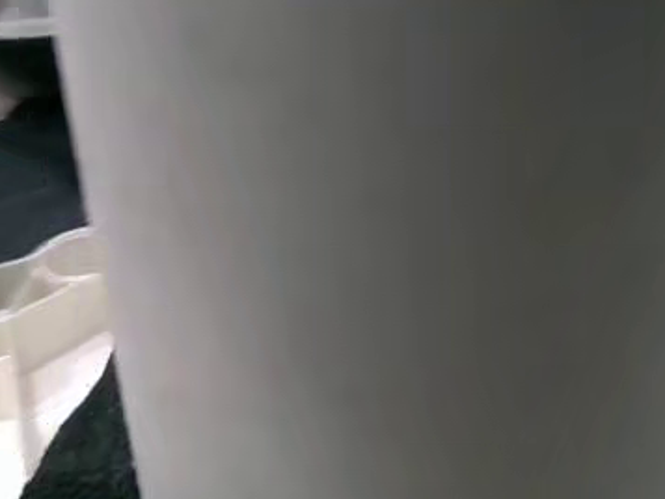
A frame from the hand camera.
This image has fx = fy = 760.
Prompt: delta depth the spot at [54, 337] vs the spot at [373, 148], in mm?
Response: Just about 248mm.

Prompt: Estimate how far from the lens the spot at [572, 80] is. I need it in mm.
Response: Roughly 41mm from the viewpoint.

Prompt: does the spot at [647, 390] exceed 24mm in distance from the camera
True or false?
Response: true

